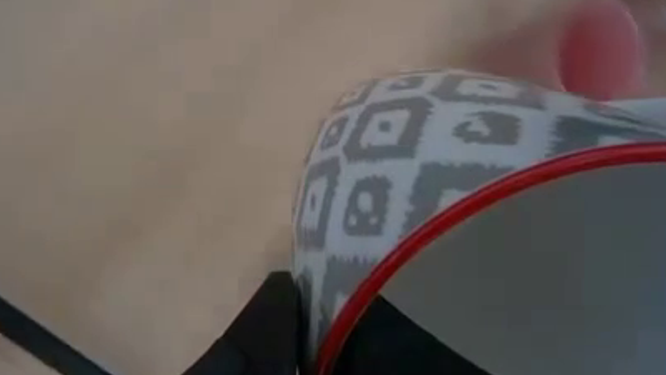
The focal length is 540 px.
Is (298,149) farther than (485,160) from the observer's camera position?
Yes

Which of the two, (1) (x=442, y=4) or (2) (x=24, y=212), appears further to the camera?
(1) (x=442, y=4)

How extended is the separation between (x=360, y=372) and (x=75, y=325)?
1.143 feet

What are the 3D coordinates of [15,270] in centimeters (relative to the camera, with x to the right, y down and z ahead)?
(-21.9, 5.7, 34.6)

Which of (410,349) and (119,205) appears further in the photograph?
(119,205)

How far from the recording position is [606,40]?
46.8 cm

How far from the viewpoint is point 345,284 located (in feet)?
0.279

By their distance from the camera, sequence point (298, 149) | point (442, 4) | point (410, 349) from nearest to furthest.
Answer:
point (410, 349) < point (298, 149) < point (442, 4)

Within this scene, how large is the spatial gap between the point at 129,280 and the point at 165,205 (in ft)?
0.200

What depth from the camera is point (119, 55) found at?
0.376 m

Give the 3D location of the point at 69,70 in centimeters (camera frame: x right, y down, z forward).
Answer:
(-18.5, -8.2, 36.1)

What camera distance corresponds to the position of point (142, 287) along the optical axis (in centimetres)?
38.1

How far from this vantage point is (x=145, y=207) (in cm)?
38.3

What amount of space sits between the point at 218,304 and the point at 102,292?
0.087 meters

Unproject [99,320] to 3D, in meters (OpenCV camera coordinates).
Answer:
(-0.169, 0.096, 0.368)

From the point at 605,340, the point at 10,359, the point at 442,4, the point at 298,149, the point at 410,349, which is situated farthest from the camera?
the point at 442,4

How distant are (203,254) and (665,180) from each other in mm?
343

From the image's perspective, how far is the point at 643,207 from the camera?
103 millimetres

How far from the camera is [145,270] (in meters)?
0.383

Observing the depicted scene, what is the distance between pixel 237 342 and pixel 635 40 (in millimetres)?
476

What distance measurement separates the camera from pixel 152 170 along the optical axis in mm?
385

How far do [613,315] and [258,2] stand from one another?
367 mm

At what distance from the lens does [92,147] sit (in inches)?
14.47
